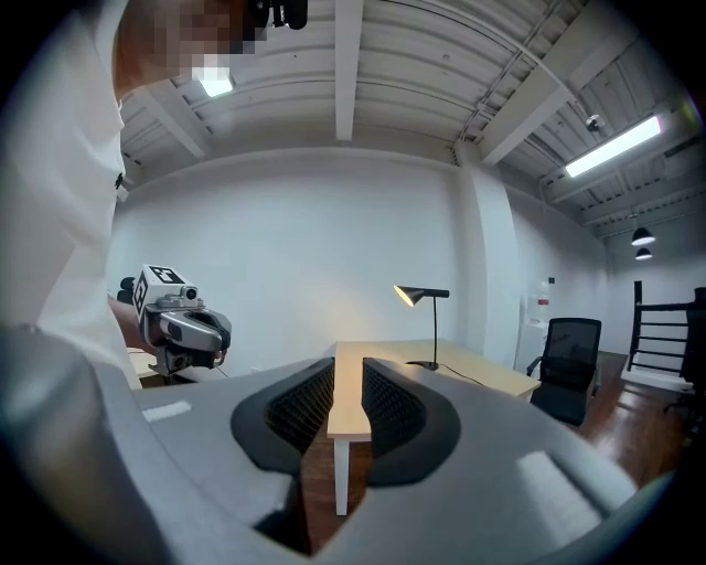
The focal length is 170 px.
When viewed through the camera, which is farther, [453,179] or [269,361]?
[453,179]

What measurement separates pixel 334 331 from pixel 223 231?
4.540 feet

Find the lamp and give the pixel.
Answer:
(421, 292)

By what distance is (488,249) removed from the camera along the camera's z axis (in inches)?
46.62

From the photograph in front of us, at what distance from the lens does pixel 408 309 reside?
1358 mm

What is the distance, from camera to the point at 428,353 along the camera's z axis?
3.344 feet

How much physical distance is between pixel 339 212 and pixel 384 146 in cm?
82.6

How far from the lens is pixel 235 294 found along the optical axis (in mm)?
1282

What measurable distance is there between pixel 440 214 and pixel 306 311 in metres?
1.507

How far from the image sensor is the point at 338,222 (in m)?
1.360

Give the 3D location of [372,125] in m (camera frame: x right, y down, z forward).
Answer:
(0.195, -1.572, 1.328)

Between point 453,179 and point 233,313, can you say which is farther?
point 453,179

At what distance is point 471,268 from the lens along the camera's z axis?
53.32 inches

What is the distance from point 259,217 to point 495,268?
2118 mm

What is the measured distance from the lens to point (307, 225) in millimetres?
1344

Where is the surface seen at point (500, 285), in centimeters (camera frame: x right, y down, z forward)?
(127.5, 4.9, 116.7)

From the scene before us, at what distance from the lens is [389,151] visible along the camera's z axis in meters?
1.336
